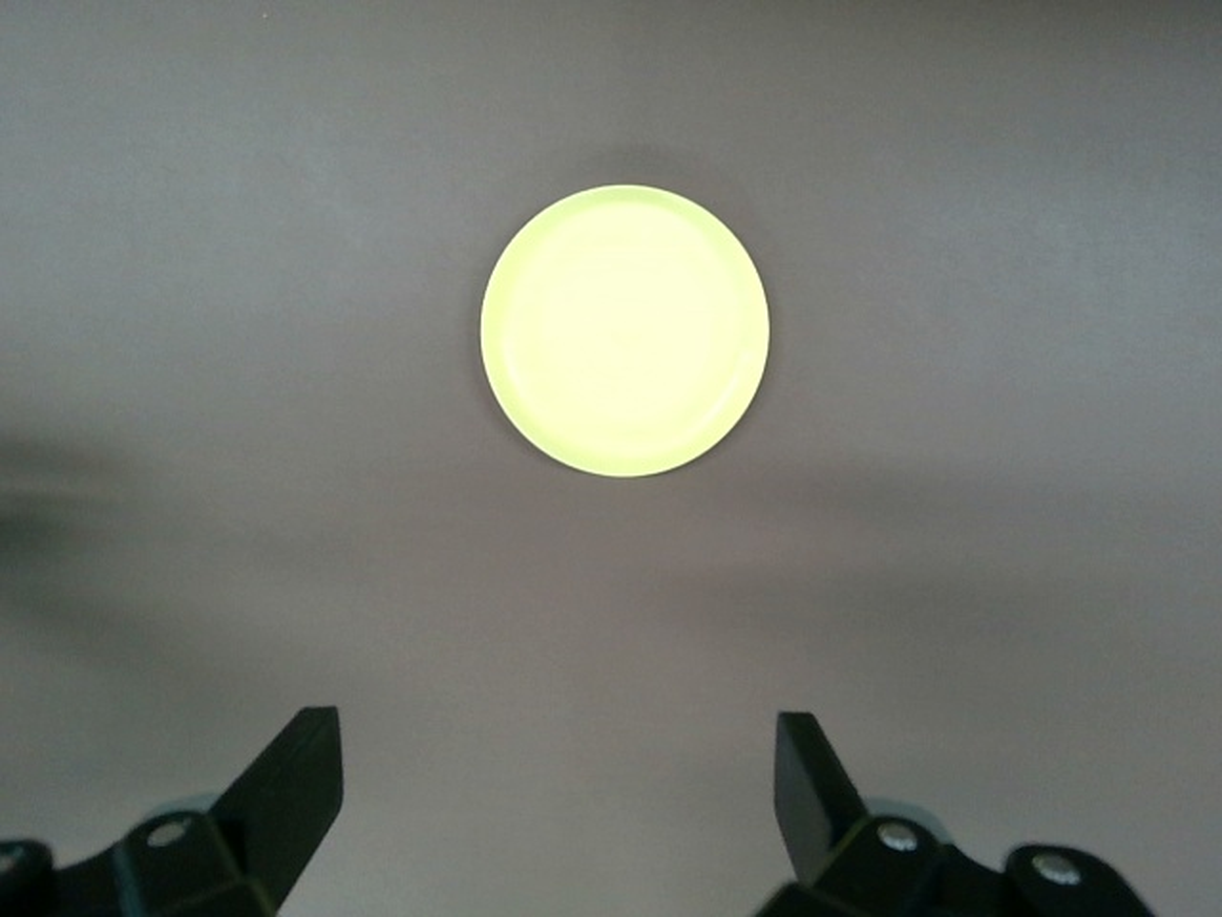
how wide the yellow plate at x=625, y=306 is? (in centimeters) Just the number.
18.6
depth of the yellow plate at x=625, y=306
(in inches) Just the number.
19.1
